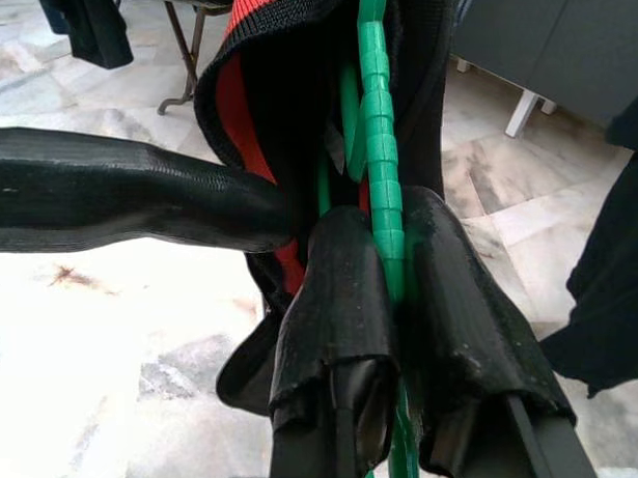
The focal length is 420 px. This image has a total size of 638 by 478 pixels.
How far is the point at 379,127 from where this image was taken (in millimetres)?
84

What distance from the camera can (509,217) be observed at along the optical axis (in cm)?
121.2

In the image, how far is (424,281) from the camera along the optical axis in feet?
0.214

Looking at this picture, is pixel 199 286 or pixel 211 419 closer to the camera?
pixel 211 419

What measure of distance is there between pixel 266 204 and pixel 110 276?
3.285 ft

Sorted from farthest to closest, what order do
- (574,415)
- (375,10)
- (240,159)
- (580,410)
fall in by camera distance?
1. (580,410)
2. (240,159)
3. (375,10)
4. (574,415)

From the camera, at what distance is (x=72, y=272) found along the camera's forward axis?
0.979m

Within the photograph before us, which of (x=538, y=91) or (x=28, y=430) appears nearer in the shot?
(x=28, y=430)

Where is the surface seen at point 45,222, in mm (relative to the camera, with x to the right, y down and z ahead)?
(-54, -3, 81)

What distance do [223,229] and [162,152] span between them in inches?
0.90

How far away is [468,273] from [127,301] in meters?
0.998

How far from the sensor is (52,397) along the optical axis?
0.798m

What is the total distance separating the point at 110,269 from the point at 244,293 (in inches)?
12.93

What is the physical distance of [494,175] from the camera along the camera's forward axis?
4.360ft

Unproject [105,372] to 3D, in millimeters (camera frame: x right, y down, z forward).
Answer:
(-430, 269, 833)

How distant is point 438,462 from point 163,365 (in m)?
0.882

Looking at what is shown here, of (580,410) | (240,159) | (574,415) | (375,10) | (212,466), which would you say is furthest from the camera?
(580,410)

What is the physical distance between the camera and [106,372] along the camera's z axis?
0.833m

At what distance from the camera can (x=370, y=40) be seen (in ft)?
0.287

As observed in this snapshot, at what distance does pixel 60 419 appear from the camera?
0.774 meters

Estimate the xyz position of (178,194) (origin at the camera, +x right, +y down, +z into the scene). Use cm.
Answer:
(-3.2, -1.0, 9.4)

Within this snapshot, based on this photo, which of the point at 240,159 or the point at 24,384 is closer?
the point at 240,159
